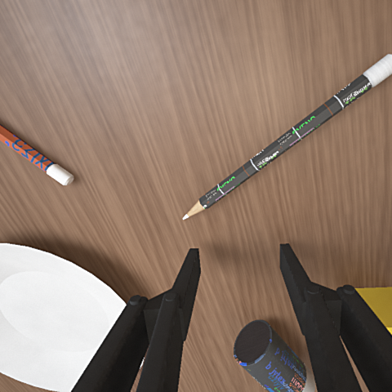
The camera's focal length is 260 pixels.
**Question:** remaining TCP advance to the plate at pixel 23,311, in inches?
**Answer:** 1.2 inches

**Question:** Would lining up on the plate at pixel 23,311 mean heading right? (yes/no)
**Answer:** no

